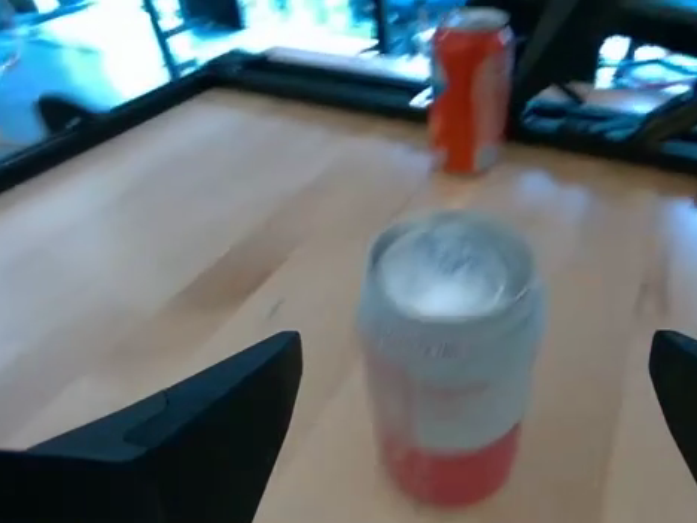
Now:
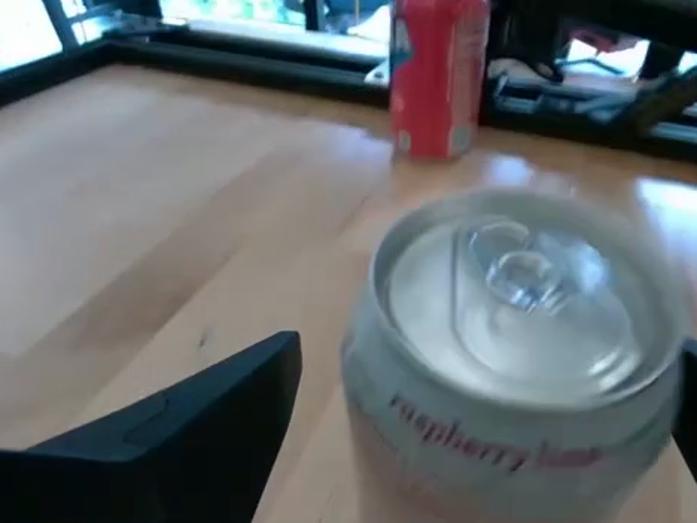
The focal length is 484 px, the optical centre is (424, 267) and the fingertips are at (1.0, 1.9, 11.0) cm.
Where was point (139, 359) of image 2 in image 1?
[230, 323]
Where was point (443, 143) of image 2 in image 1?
[469, 161]
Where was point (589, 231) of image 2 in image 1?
[499, 241]
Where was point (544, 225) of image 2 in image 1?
[473, 236]
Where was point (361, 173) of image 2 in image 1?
[404, 182]
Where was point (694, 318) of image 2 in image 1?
[666, 308]
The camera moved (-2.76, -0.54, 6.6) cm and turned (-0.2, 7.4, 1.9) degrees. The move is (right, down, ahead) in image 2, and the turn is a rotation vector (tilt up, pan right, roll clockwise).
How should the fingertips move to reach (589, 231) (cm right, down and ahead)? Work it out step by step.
Match in image 1: (499, 241)
Lens distortion: small
Without the rotation = (499, 241) rotated by (0.2, -7.4, -1.9) degrees = (435, 238)
Disparity in x = 435 - 589 = -154 px
Pixels from centre = 435 - 424 = 11 px
Depth = (focal length * move right - pixels from centre * move ahead) / disparity = (484 * (-2.76) - 11 * 6.6) / (-154) = (-1335.84 - 72.6) / (-154) = -1408.44 / (-154) = 9.1 cm
Right of the camera = (x - centre x) * depth / focal length = (589 - 424) * 9.1 / 484 = 3.1 cm
Down from the camera = (y - centre y) * depth / focal length = (231 - 267) * 9.1 / 484 = -0.7 cm
From the fingertips = (right, down, depth) - fingertips = (3.1, -0.7, 9.1) - (1.0, 1.9, 11.0) = (2.1, -2.6, -1.9) cm
If I closed now, would that point be between the fingertips? no
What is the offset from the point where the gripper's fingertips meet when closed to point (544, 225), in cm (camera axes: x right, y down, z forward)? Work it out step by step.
Match in image 1: (473, 236)
Lens distortion: small
Without the rotation = (473, 236) rotated by (0.2, -7.4, -1.9) degrees = (409, 234)
Disparity in x = 409 - 544 = -135 px
Pixels from centre = 409 - 424 = -15 px
Depth = (focal length * move right - pixels from centre * move ahead) / disparity = (484 * (-2.76) - (-15) * 6.6) / (-135) = (-1335.84 - (-99)) / (-135) = -1236.84 / (-135) = 9.2 cm
Right of the camera = (x - centre x) * depth / focal length = (544 - 424) * 9.2 / 484 = 2.3 cm
Down from the camera = (y - centre y) * depth / focal length = (225 - 267) * 9.2 / 484 = -0.8 cm
From the fingertips = (right, down, depth) - fingertips = (2.3, -0.8, 9.2) - (1.0, 1.9, 11.0) = (1.3, -2.7, -1.8) cm
If I closed now, would that point be between the fingertips? no
